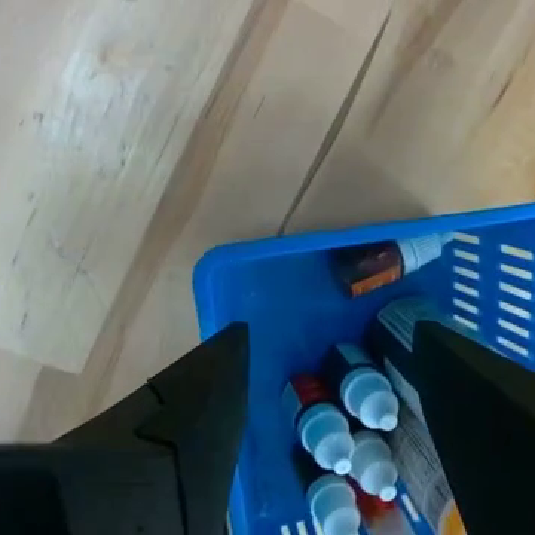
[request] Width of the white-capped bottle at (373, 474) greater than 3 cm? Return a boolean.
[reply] False
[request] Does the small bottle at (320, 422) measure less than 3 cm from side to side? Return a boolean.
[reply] True
